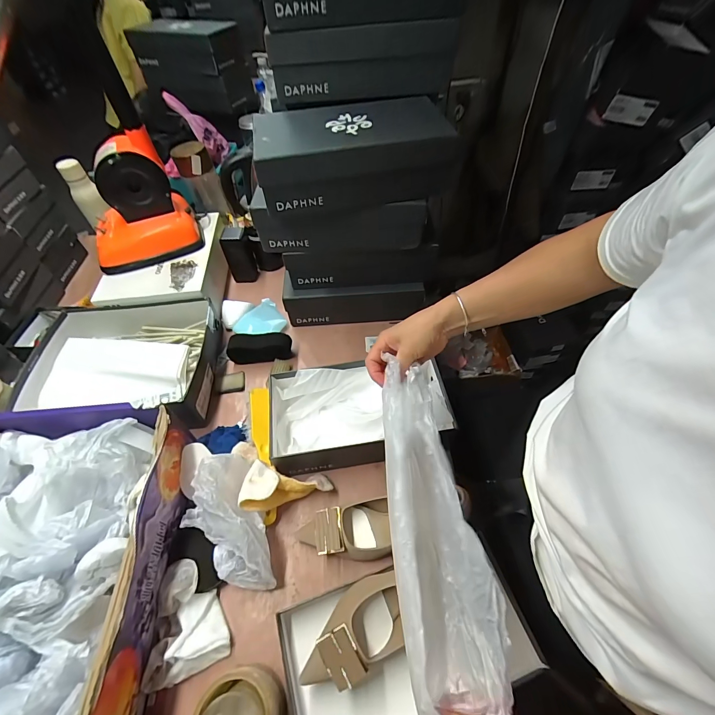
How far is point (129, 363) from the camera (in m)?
0.64
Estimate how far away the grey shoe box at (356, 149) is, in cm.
57.5
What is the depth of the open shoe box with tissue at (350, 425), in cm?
61.3
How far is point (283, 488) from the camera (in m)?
0.53
